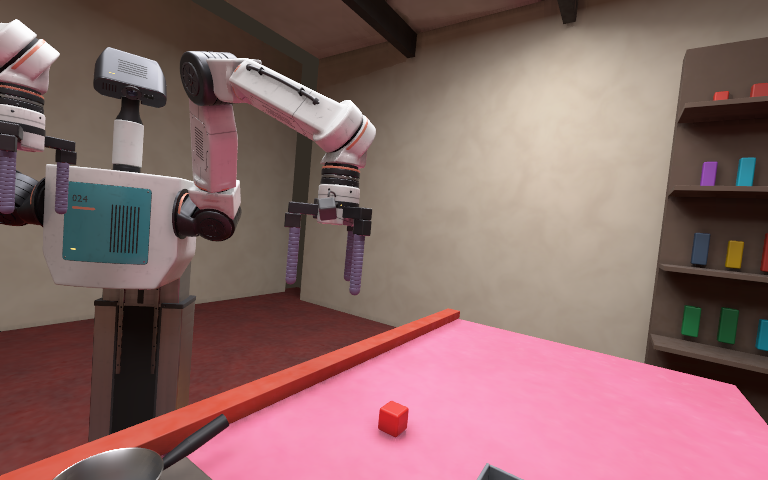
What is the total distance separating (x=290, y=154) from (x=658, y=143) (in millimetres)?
4360

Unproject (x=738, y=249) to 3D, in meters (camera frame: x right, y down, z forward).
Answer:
(2.238, 0.060, 2.205)

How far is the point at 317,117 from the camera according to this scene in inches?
21.81

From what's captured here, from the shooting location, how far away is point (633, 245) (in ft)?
9.21

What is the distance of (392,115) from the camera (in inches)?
161.85

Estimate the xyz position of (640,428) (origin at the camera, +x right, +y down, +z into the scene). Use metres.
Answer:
(0.575, 0.423, 0.783)

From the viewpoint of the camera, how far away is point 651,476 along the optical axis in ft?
2.04

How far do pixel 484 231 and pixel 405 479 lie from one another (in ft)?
10.22

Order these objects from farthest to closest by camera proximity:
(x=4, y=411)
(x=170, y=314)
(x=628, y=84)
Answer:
(x=628, y=84) > (x=4, y=411) > (x=170, y=314)

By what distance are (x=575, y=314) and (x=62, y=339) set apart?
4310 mm

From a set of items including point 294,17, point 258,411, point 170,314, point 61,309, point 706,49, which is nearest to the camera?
point 258,411

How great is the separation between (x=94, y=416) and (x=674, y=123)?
12.406 feet

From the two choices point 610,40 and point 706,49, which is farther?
point 610,40

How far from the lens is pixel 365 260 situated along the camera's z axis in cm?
431.0

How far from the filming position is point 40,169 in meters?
3.01

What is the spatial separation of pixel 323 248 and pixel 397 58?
251.8 centimetres

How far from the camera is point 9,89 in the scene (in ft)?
1.77

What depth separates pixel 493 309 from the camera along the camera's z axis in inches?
134.89

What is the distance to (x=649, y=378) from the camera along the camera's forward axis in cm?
108.7

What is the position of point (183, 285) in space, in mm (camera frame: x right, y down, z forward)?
(-648, 147, 1128)

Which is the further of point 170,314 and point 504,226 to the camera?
point 504,226

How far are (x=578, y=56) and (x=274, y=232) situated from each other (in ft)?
13.69

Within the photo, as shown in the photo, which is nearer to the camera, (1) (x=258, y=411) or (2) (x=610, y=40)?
(1) (x=258, y=411)
